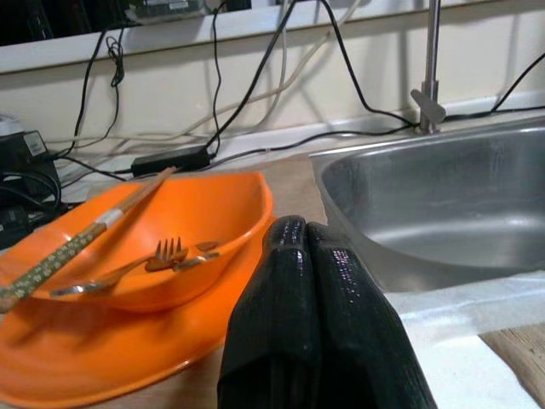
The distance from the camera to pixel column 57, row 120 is sixty-one centimetres.
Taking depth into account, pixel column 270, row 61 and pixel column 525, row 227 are fifty-four centimetres apart.
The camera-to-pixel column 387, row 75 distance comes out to sixty-four centimetres.
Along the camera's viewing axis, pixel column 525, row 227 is sixty-two centimetres out.
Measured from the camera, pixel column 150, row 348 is twenty-one centimetres away.
